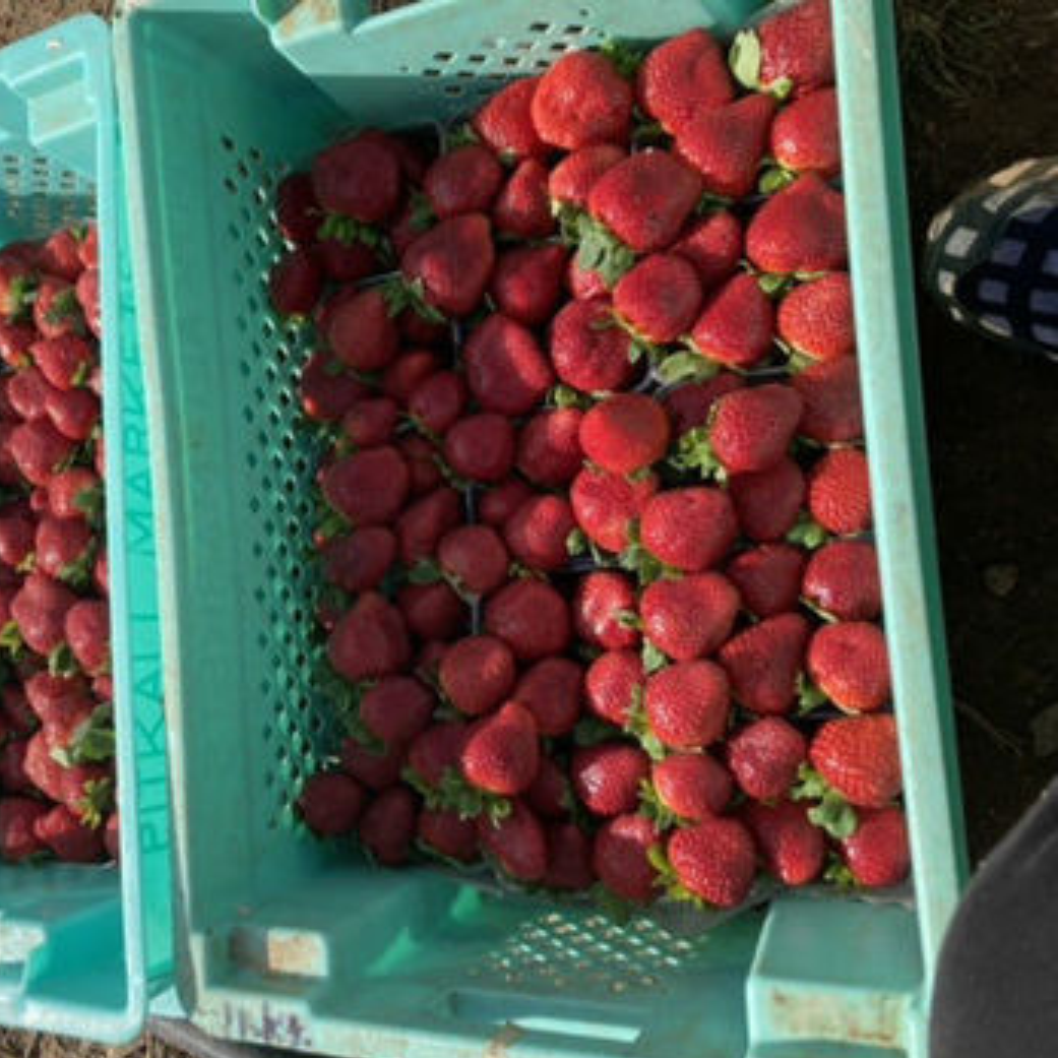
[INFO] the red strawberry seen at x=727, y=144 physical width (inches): 2
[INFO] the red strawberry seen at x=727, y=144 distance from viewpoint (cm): 111
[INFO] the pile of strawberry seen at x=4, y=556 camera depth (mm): 1334
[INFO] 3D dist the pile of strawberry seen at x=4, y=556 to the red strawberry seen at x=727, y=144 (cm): 52
